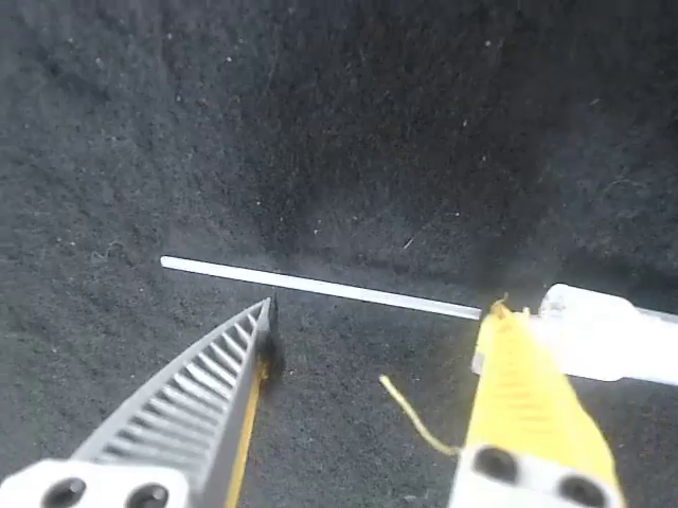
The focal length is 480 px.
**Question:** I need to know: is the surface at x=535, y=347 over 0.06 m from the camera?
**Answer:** yes

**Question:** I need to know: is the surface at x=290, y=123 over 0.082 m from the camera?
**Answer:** yes

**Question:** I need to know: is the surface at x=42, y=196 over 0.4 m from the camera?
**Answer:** no

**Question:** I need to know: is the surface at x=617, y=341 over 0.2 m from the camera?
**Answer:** no

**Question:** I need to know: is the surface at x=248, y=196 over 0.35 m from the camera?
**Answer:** no

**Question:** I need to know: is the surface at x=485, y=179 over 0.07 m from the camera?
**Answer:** yes

